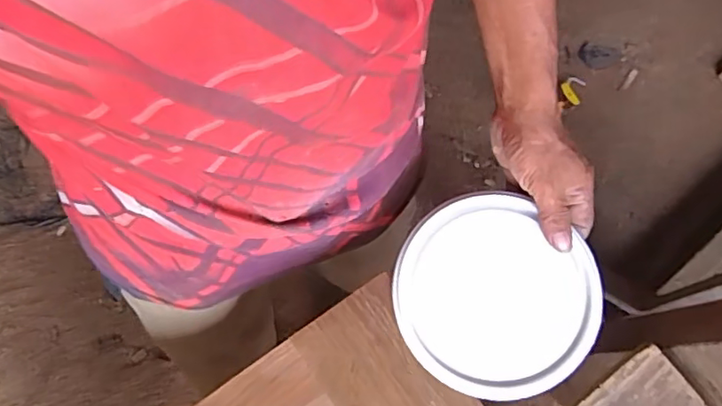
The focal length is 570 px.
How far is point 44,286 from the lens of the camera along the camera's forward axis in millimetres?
1300

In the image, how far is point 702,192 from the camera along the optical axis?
1.345 metres

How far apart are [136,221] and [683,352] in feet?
1.591

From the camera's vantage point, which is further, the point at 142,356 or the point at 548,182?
the point at 142,356

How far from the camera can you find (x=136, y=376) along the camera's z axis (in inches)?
48.46

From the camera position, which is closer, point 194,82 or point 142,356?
point 194,82

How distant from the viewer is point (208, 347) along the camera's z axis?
658 mm

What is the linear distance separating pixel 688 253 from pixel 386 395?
991 millimetres

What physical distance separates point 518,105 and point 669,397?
1.003 feet

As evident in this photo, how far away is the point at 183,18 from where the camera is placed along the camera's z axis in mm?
241

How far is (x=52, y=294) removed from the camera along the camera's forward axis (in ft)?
4.258

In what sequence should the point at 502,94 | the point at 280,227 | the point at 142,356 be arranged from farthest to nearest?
1. the point at 142,356
2. the point at 502,94
3. the point at 280,227

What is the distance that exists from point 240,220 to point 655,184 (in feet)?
4.213

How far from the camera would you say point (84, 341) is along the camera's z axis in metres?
1.275

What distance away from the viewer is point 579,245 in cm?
51.2

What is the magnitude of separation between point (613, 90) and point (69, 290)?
1420mm

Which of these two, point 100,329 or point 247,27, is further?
point 100,329

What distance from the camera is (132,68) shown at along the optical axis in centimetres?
26.2

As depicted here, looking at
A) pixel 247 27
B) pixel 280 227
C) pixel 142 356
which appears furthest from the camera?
pixel 142 356

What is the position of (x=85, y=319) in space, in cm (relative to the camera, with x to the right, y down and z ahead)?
(-61.4, 26.0, 129.2)

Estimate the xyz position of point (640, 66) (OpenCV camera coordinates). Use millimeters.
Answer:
(729, -355, 1481)

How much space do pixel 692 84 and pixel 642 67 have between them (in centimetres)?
17.8

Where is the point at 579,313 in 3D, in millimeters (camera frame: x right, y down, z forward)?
(191, 96, 500)
